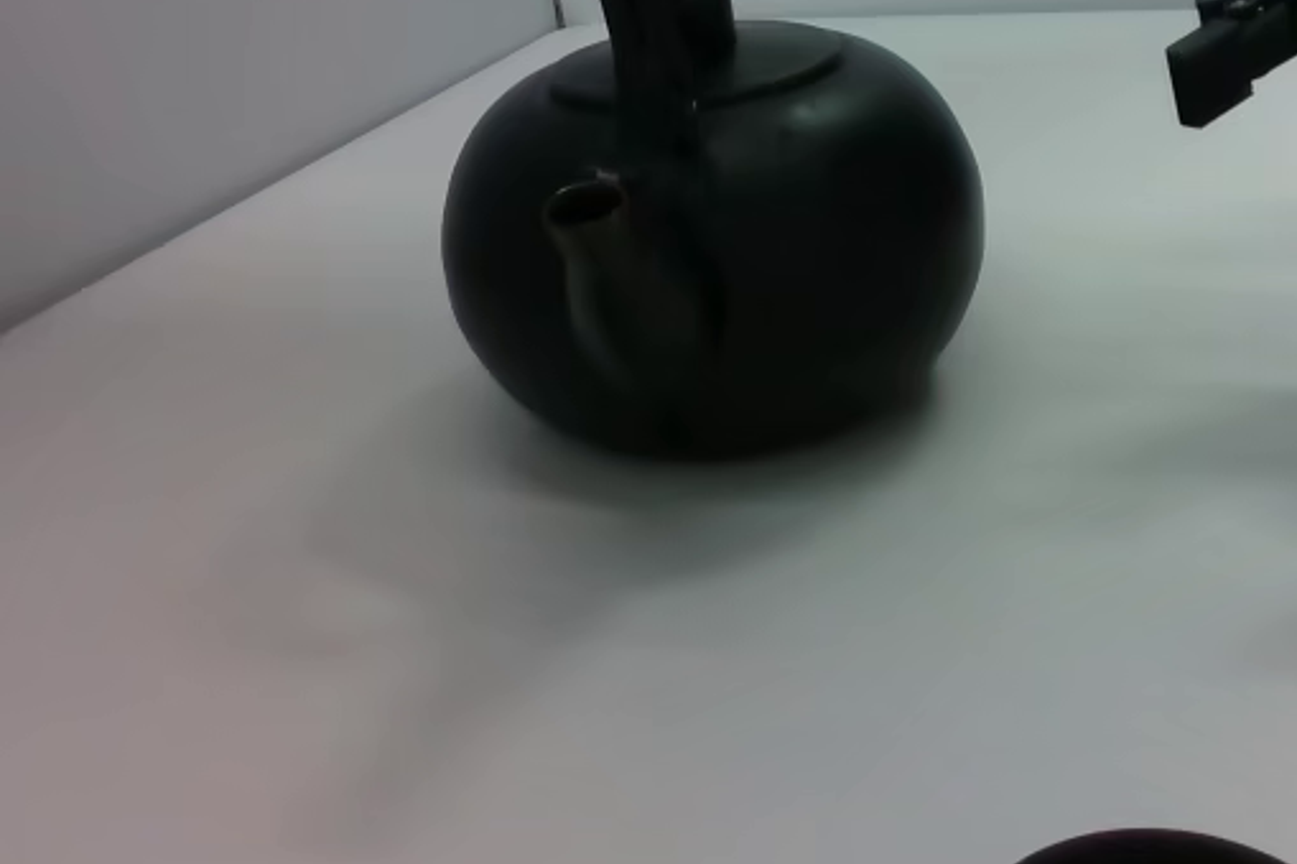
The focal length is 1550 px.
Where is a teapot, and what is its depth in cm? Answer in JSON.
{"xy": [717, 223], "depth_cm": 32.6}
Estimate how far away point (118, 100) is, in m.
0.544
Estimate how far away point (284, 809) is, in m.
0.273
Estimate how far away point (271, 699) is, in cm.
30.3
